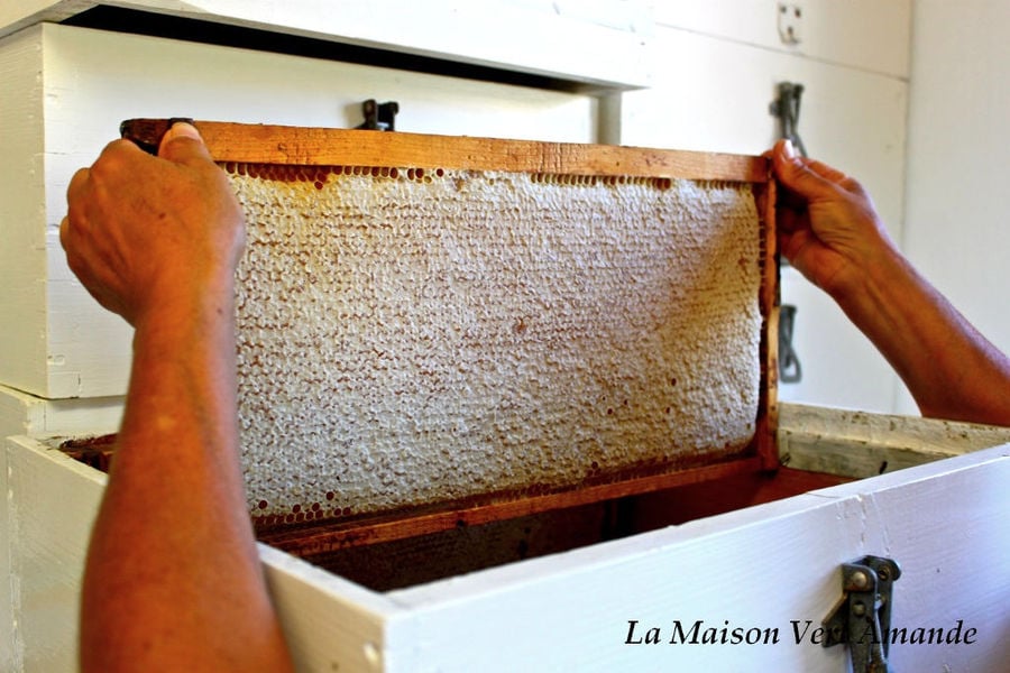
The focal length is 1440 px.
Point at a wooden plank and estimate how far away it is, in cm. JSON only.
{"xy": [455, 151], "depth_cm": 99.8}
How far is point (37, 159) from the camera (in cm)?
102.3
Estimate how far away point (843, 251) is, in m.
1.219
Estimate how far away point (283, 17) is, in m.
1.043
